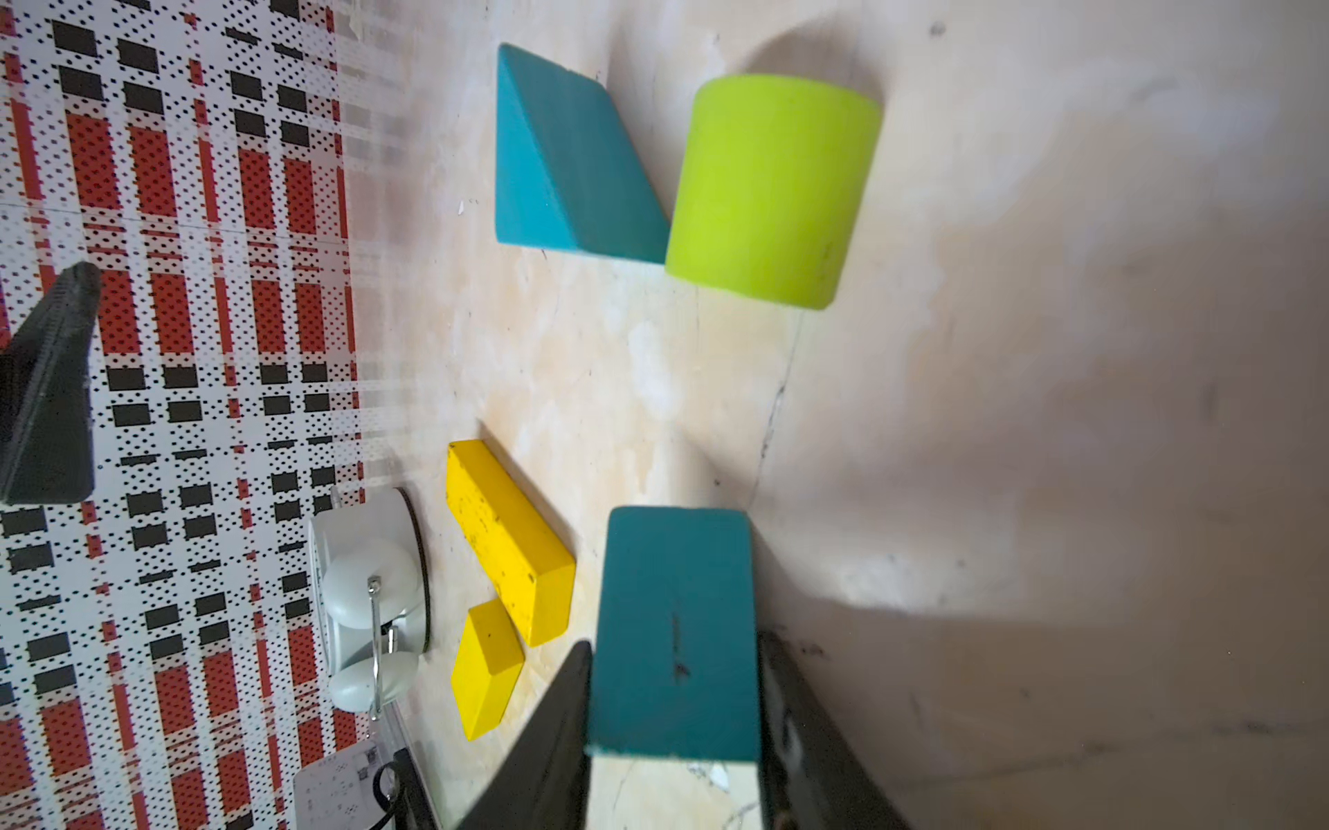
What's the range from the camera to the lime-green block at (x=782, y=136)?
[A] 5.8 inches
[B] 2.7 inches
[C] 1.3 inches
B
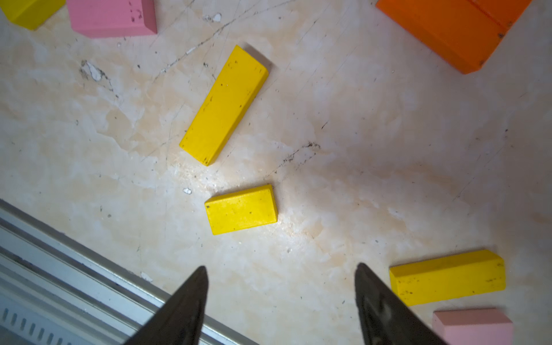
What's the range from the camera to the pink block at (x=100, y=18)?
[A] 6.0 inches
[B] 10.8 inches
A
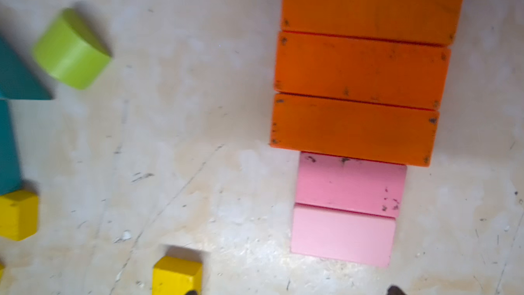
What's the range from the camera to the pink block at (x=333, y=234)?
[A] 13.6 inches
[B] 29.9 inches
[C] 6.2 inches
C
